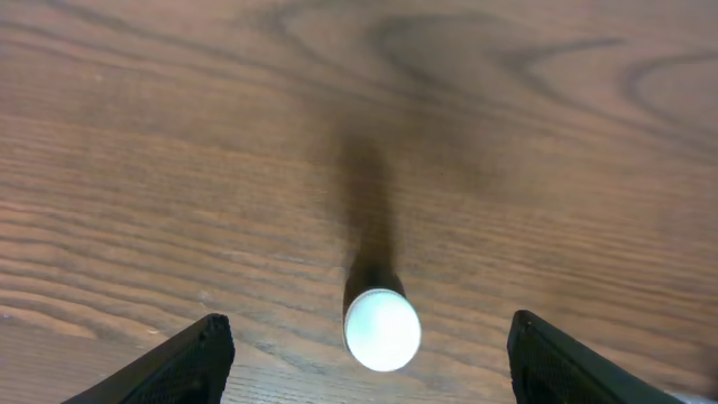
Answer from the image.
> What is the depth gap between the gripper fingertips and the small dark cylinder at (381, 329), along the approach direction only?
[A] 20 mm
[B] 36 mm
[B]
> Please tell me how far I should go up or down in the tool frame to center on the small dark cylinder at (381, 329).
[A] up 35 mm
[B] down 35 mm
[B]
